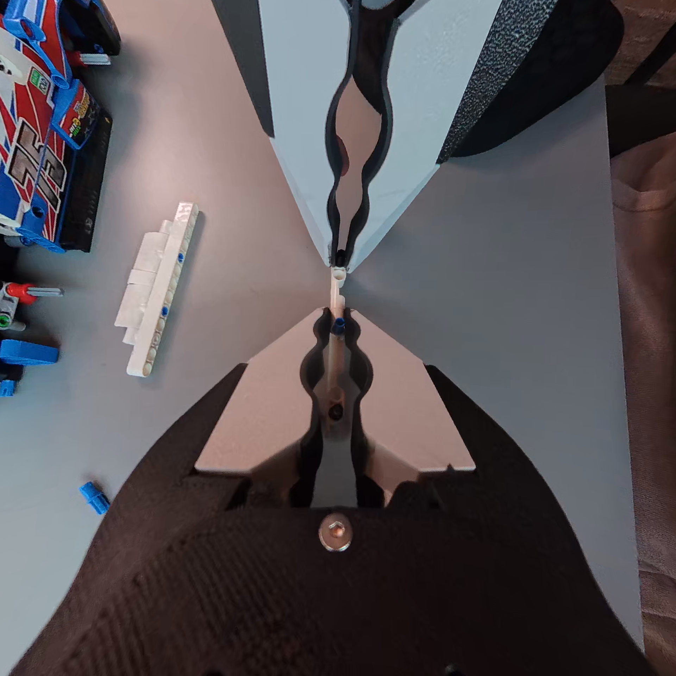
[INFO] the spot at pixel [398, 275] camera range: 16.6 centimetres
[INFO] the white beam assembly seen at [161, 296] to the loose blue pin seen at [94, 492] straight line: 9.7 centimetres
[INFO] farther one between the spot at pixel [251, 8] and the loose blue pin seen at [94, 492]: The loose blue pin seen at [94, 492]
[INFO] d(the spot at pixel [117, 142], the spot at pixel [102, 263]): 8.6 centimetres
[INFO] the spot at pixel [552, 141] or the white beam assembly seen at [161, 296] in front: The white beam assembly seen at [161, 296]
[INFO] camera depth of the spot at pixel [102, 263]: 16.2 centimetres
[INFO] estimated depth of the spot at pixel [117, 142]: 18.2 centimetres
[INFO] the spot at pixel [61, 466] camera depth: 13.7 centimetres
